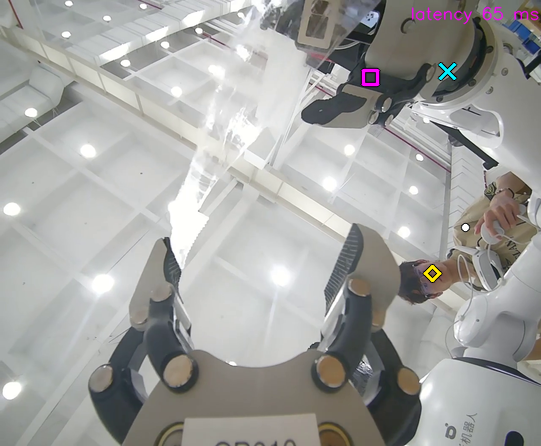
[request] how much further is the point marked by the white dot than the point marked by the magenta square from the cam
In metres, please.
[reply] 0.650
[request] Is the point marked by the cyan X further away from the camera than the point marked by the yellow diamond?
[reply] No
